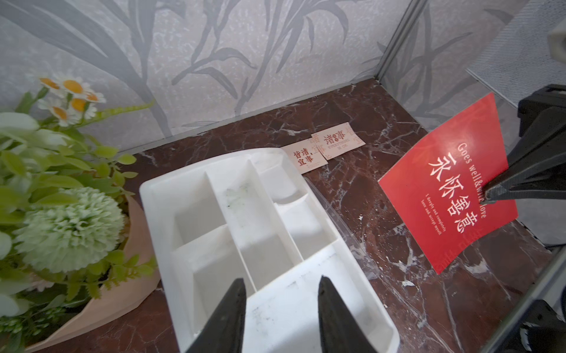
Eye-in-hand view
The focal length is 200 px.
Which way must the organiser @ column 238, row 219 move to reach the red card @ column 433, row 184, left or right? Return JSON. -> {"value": "right"}
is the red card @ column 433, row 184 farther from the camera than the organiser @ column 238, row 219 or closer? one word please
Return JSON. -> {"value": "closer"}
